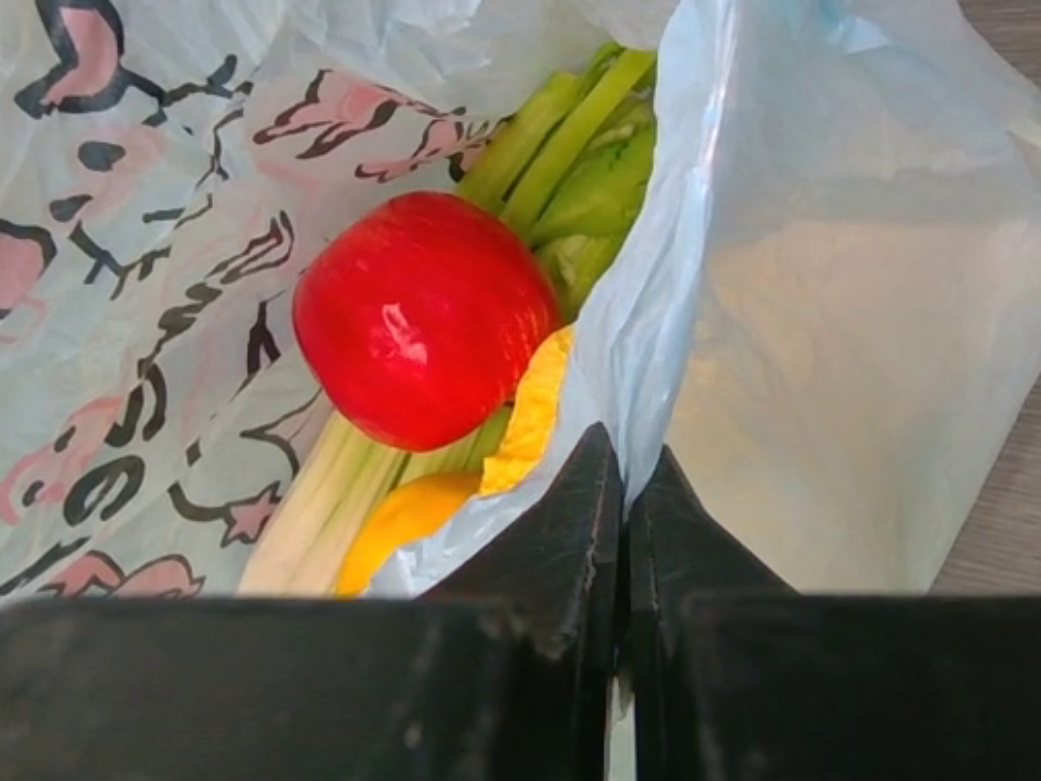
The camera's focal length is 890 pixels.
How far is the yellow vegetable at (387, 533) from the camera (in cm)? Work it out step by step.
True size ~ 5.1 cm
Opposite edges: (338, 573), (461, 473)
Size in pixels = sqrt((461 - 338)**2 + (573 - 473)**2) = 159 px
Distance from the camera = focal length * true size / size in pixels = 890 * 5.1 / 159 = 28.5 cm
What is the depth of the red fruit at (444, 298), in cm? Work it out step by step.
True size ~ 7.2 cm
Opposite edges: (332, 399), (515, 235)
Size in pixels = sqrt((515 - 332)**2 + (399 - 235)**2) = 246 px
Distance from the camera = focal length * true size / size in pixels = 890 * 7.2 / 246 = 26.0 cm
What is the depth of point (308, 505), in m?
0.288
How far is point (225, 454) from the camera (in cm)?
26.3
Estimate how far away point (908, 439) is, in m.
0.235
